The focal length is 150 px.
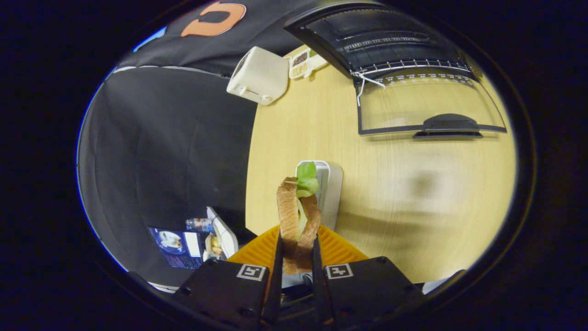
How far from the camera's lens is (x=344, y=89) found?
0.853ft

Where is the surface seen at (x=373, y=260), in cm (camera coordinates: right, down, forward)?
(4.6, 6.6, 6.3)

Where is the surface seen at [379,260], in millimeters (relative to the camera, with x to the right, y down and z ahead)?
(50, 66, 62)

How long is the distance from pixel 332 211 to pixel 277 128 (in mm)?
292

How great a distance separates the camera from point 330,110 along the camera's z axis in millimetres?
283

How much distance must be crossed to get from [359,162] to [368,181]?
0.040 meters

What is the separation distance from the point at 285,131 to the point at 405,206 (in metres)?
0.329

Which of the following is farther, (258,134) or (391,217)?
(258,134)

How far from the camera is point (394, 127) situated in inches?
6.64

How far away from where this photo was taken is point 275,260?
0.079 m

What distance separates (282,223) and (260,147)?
0.369 metres

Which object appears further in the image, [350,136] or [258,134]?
[258,134]

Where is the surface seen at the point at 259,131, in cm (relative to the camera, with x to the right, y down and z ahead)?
(-12.7, -13.6, 46.6)

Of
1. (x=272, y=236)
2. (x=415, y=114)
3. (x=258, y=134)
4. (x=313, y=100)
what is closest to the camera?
(x=272, y=236)

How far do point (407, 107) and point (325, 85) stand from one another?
0.204 meters

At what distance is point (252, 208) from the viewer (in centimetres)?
41.9

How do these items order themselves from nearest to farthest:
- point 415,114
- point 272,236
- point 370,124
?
point 272,236 → point 415,114 → point 370,124

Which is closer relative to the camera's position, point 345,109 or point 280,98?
point 345,109

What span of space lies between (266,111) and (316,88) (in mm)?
209

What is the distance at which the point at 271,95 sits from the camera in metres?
0.379

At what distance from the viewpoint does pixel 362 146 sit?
229 mm

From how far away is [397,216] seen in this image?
0.546ft

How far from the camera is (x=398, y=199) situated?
17.3 centimetres
